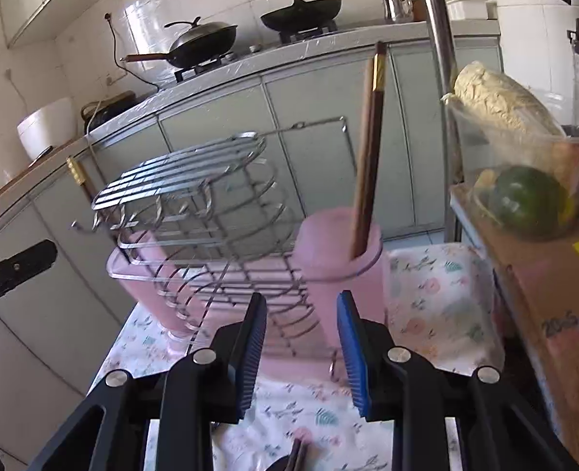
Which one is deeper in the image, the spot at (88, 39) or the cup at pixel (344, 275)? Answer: the spot at (88, 39)
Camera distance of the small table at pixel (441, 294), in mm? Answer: 306 millimetres
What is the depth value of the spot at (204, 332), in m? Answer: 0.335 metres
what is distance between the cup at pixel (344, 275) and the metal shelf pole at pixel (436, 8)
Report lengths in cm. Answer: 40.0 centimetres
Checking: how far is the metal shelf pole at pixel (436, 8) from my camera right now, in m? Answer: 0.292 metres
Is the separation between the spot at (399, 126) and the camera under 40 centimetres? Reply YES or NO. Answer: NO
